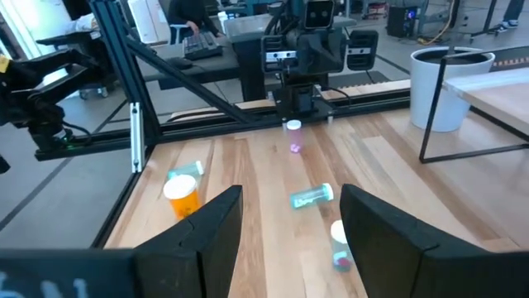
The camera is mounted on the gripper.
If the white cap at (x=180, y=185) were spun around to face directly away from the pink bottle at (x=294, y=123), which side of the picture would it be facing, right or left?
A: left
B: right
A
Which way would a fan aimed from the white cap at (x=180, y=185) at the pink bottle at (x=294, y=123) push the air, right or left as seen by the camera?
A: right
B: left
A
